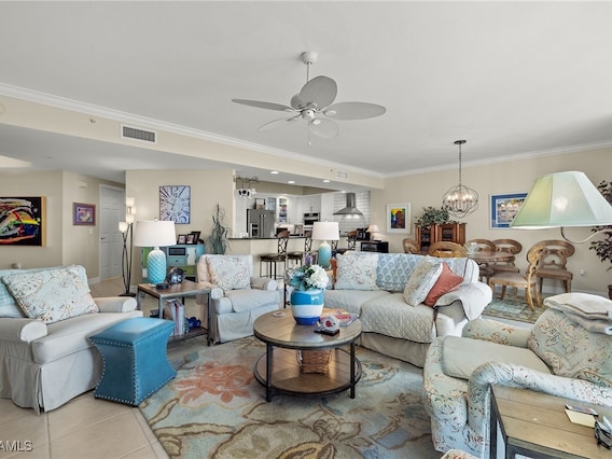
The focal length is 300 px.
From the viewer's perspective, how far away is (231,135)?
4.68 meters

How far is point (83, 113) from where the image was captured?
3.49 m

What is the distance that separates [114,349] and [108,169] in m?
4.63

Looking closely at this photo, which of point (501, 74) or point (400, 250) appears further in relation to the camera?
point (400, 250)

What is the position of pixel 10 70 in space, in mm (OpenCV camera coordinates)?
(-2667, -1432, 2720)

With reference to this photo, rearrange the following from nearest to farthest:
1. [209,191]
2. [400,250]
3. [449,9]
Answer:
[449,9] → [209,191] → [400,250]

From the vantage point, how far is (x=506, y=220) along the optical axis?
6.18 meters

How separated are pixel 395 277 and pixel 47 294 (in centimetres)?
340

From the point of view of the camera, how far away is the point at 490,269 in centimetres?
520

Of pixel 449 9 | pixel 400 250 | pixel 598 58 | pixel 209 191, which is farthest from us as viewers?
pixel 400 250

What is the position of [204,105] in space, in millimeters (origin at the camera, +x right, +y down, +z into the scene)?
(-1177, -1437, 3509)

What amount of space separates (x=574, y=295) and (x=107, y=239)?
841 cm

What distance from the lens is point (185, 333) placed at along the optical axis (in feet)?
10.6

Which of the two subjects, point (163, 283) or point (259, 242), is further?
point (259, 242)

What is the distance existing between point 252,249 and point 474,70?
14.1 feet

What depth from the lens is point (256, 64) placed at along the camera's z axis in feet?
8.60

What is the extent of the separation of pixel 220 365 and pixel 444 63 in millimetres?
3348

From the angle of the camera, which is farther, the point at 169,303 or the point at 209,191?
the point at 209,191

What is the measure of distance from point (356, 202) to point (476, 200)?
3.46 meters

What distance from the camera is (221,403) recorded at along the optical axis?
2.21 metres

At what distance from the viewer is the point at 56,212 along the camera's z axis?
6095 millimetres

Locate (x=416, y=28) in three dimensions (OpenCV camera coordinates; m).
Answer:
(0.79, -1.44, 2.20)

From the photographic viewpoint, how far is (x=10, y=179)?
20.2ft
